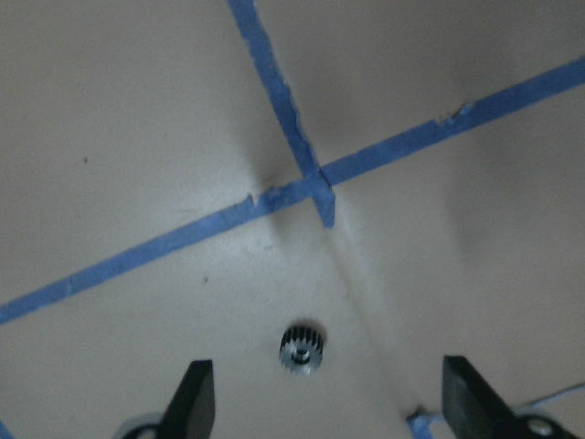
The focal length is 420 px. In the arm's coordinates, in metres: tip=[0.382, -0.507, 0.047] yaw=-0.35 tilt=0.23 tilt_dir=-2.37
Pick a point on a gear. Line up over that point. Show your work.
Gear: pixel (302, 345)
Going straight down, the gripper lands at: (329, 308)
Offset right in the image ≈ -0.013 m
Offset up in the image ≈ -0.017 m
Image right, in the arm's axes = (cos(yaw), sin(yaw)) = (cos(-0.35), sin(-0.35)) = (0.939, -0.343)
Image up, in the arm's axes = (-sin(yaw), cos(yaw)) = (0.343, 0.939)
Move = offset right × image right + offset up × image up = -0.013 × (0.939, -0.343) + (-0.017) × (0.343, 0.939) = (-0.018, -0.012) m
Goal = tip + move = (0.382, -0.507) + (-0.018, -0.012) = (0.364, -0.519) m
Distance to move = √((-0.018)² + (-0.012)²) = 0.022 m
Lined up before the move (within 0.02 m)? 0.022 ≥ 0.02, so no
